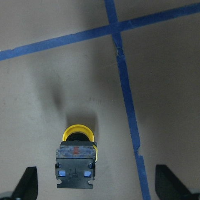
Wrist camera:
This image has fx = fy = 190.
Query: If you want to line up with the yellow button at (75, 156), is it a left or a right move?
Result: Left, I think.
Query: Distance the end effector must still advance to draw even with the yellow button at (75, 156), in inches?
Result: Around 0.5 in to go.
